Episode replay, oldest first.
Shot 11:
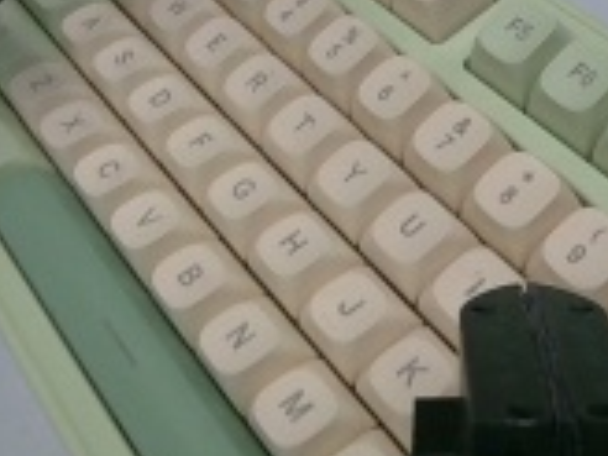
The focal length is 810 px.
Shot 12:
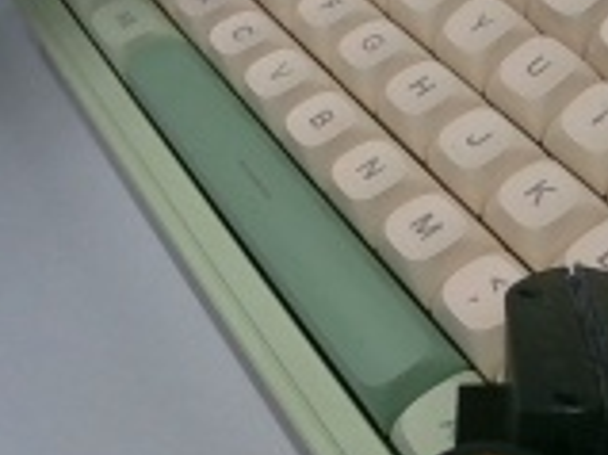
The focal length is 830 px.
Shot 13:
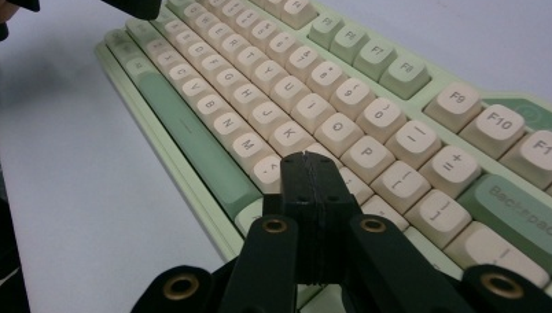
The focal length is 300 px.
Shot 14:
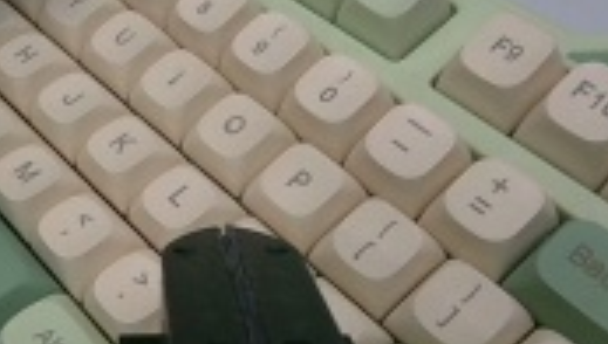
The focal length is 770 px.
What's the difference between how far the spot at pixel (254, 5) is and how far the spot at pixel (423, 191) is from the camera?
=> 2.9cm
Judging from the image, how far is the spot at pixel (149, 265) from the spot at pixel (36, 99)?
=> 5.3cm
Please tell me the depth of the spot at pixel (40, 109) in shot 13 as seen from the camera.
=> 23.6cm
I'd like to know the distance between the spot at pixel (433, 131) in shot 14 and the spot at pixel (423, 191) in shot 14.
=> 1.2cm
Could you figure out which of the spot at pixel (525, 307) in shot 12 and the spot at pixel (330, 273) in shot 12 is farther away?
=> The spot at pixel (330, 273) in shot 12
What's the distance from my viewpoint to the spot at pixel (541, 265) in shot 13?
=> 10.1cm
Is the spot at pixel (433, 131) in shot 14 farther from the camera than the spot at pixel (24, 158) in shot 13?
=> No
